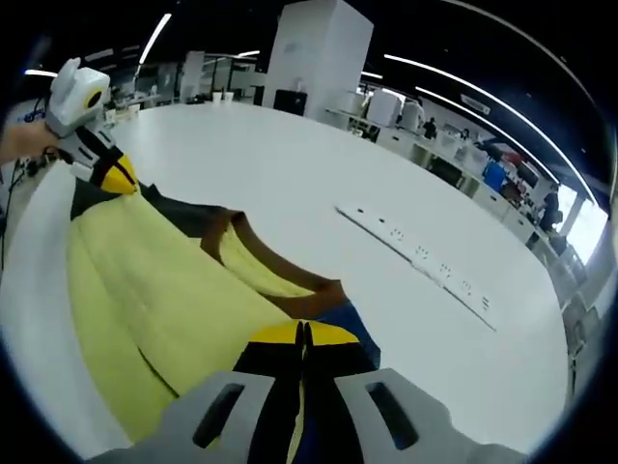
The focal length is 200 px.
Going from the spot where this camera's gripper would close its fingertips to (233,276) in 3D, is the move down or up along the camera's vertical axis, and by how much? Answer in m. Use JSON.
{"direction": "up", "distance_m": 0.021}

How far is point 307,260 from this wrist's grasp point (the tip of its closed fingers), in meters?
0.073

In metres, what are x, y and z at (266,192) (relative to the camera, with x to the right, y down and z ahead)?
(-0.052, -0.055, 0.276)

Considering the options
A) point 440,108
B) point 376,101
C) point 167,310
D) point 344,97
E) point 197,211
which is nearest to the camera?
point 167,310

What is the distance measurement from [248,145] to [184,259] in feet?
1.164

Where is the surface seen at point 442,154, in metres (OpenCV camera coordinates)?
(1.364, -0.779, 1.579)

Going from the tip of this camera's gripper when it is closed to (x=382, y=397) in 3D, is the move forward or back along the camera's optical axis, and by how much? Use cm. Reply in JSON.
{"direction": "back", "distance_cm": 8.0}

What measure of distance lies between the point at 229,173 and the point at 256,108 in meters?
0.915

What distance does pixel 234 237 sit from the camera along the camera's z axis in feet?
0.620

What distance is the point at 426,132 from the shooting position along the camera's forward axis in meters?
4.402

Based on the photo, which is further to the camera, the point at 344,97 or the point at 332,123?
the point at 332,123

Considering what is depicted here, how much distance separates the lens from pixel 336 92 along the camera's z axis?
2.378 metres

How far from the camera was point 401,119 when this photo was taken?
121.97 inches

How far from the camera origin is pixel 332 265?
19.6 centimetres

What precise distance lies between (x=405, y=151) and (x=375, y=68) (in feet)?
15.955

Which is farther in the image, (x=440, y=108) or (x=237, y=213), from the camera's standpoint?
(x=440, y=108)

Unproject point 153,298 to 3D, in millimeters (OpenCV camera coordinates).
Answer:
(-115, 49, 117)

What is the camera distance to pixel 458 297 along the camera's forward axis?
7.39 inches

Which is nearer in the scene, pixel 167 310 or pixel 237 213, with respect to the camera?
pixel 167 310

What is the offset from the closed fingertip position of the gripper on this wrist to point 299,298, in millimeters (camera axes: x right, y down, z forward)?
(-15, -5, 26)

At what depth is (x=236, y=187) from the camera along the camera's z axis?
0.892ft

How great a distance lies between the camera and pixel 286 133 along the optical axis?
57.0 centimetres

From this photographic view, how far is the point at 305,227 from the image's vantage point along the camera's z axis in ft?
0.759

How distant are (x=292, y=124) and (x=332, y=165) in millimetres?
427

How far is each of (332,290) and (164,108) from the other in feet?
4.819

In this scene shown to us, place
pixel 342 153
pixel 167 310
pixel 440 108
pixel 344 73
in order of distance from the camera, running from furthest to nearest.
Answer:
1. pixel 440 108
2. pixel 344 73
3. pixel 342 153
4. pixel 167 310

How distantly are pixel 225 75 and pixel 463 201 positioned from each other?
669.6 cm
